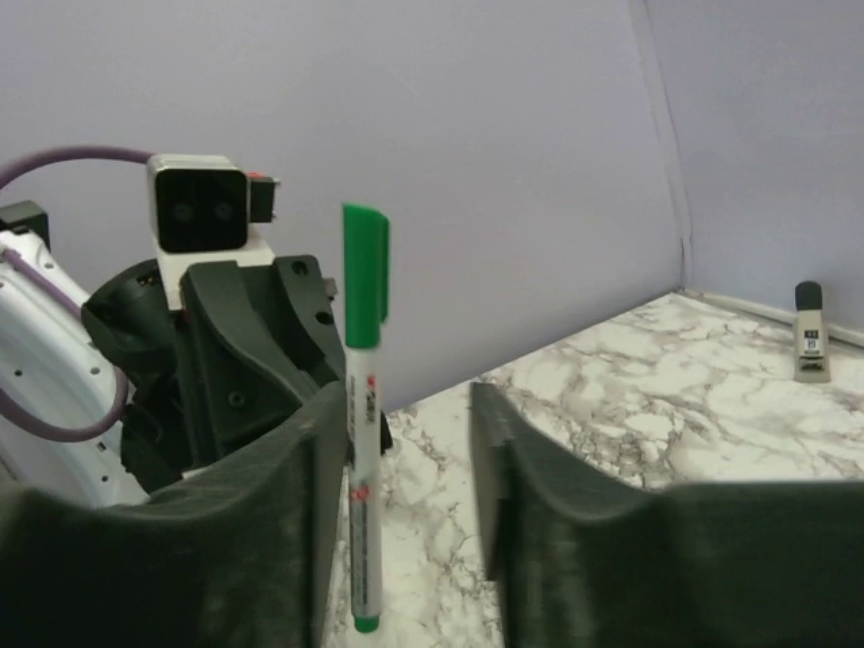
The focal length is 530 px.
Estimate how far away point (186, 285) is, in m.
0.226
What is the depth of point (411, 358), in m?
0.813
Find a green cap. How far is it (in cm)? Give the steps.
Position in the image: (365, 226)
Edge pixels: (366, 207), (366, 347)
Apparent span = 347 - 207 = 140 px
Physical span: about 4.0 cm
Depth = focal length * physical span / apparent span = 530 * 4.0 / 140 = 15.1 cm
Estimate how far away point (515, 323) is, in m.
0.846
